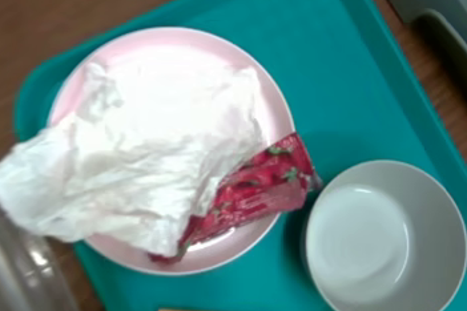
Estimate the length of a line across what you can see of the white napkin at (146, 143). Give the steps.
Real size: about 18.5 cm
Edge pixels: (50, 236), (228, 66)
Size in the image = sqrt((228 - 50)^2 + (236 - 66)^2) = 246 px
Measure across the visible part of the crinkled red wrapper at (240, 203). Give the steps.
Real size: about 13.3 cm
Edge pixels: (151, 260), (309, 161)
Size in the image = sqrt((309 - 151)^2 + (260 - 161)^2) = 186 px
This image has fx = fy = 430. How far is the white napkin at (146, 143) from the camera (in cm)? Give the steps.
Distance = focal length * real size / size in the image = 430 * 18.5 / 246 = 32.3 cm
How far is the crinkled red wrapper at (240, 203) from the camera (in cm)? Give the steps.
Distance = focal length * real size / size in the image = 430 * 13.3 / 186 = 30.7 cm
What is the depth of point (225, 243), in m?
0.332
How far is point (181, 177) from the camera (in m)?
0.332
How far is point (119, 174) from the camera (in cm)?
33.1
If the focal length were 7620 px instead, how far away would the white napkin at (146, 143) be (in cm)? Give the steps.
Distance = focal length * real size / size in the image = 7620 * 18.5 / 246 = 573.0 cm
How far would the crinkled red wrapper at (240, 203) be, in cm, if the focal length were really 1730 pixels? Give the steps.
Distance = focal length * real size / size in the image = 1730 * 13.3 / 186 = 123.7 cm
